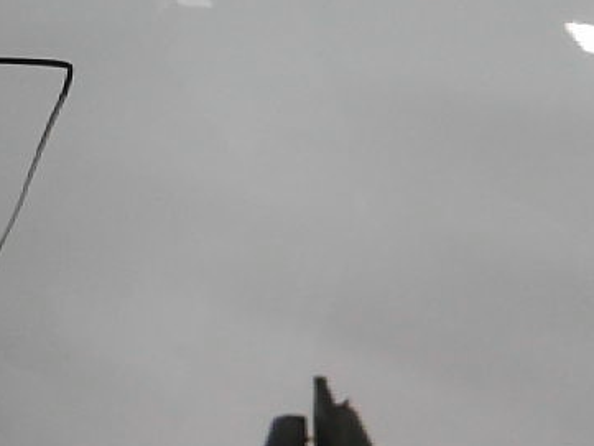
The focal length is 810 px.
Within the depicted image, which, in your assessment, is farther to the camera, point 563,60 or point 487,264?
point 487,264

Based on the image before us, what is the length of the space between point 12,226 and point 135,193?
0.266 ft

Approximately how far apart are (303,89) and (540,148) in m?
0.106

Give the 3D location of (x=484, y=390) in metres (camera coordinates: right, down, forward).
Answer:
(0.083, 0.074, 0.355)

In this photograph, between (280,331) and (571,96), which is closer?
(571,96)

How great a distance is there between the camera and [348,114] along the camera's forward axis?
0.359 meters

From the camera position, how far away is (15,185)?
1.427ft

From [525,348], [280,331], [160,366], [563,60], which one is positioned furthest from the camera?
[160,366]

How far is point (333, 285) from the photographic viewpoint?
37.5 centimetres

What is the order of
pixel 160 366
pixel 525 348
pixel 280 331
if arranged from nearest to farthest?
pixel 525 348
pixel 280 331
pixel 160 366

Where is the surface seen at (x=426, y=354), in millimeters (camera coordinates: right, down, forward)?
(59, 59, 362)

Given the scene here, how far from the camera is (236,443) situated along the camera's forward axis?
0.409 m

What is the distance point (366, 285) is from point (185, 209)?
0.322 feet

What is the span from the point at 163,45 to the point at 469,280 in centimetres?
18.0

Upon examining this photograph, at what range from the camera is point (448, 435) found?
0.365 metres

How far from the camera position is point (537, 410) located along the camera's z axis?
0.348 metres

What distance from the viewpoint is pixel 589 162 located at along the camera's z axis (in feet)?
1.063

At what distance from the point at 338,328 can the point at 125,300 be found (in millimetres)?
117

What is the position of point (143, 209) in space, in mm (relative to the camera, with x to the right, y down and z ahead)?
(-77, -7, 408)

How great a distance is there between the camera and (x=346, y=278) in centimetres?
37.2

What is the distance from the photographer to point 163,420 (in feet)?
1.390

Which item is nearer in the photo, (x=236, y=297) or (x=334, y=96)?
(x=334, y=96)

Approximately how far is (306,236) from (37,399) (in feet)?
0.632
